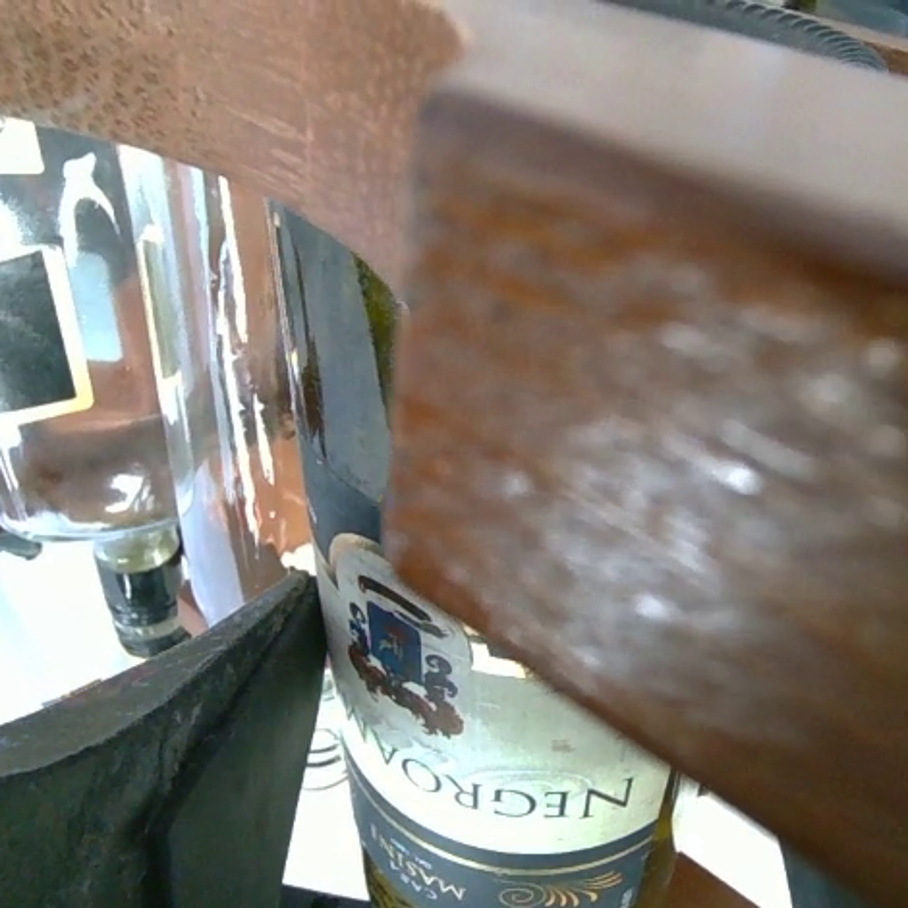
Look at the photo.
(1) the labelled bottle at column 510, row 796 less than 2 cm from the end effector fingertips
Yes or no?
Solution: No.
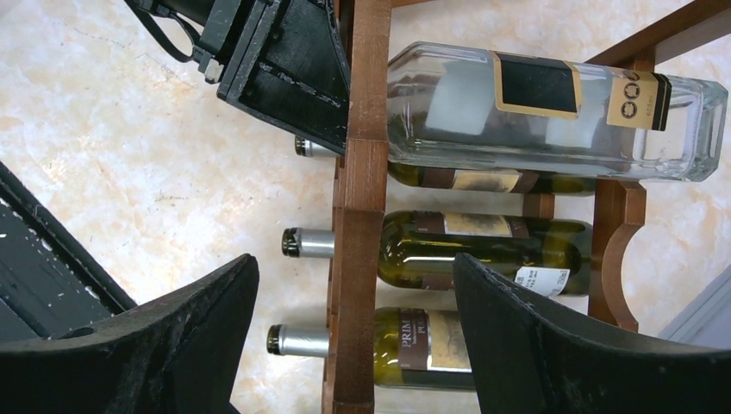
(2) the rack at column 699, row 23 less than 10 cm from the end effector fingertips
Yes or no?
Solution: No.
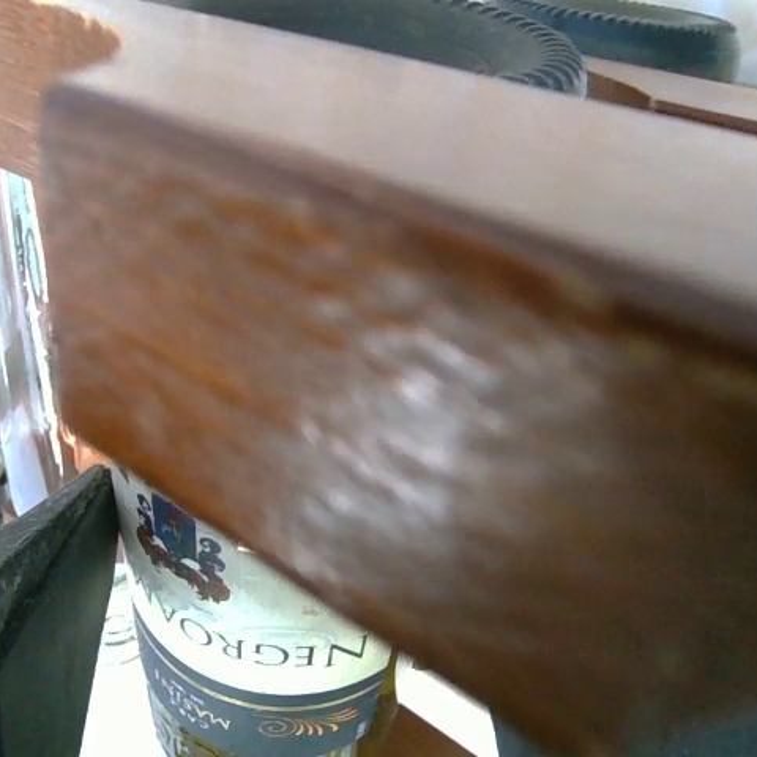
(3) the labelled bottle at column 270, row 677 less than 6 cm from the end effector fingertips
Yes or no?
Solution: Yes.
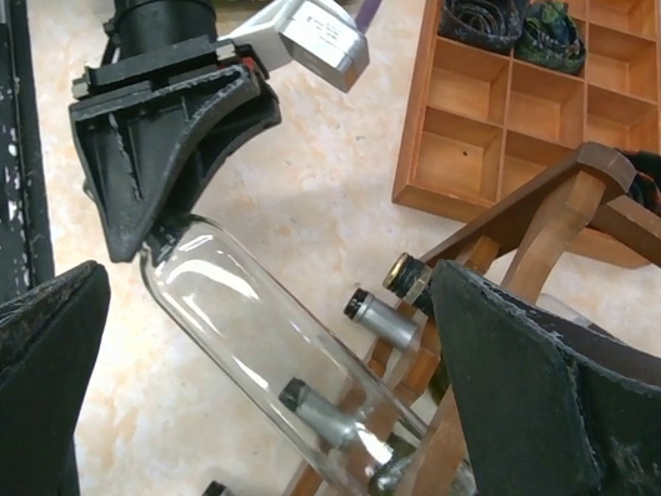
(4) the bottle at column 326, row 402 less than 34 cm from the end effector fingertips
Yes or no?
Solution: Yes.
